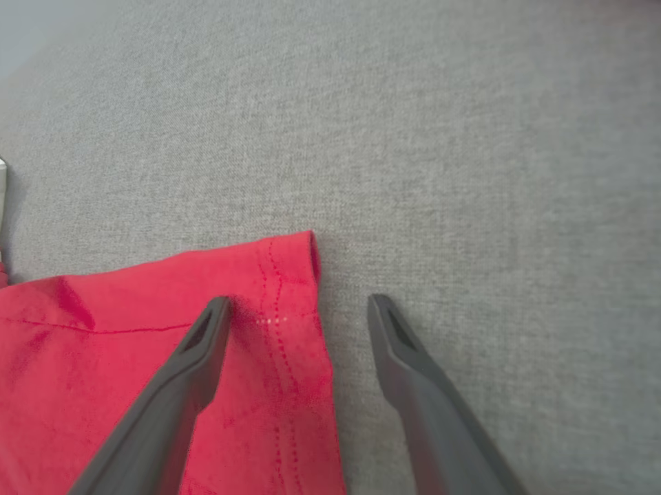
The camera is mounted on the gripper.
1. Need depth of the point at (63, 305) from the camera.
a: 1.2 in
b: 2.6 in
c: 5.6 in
c
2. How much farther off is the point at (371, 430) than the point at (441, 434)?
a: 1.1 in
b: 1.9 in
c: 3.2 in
a
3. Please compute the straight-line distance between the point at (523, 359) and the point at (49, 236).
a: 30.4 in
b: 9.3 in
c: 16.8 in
b
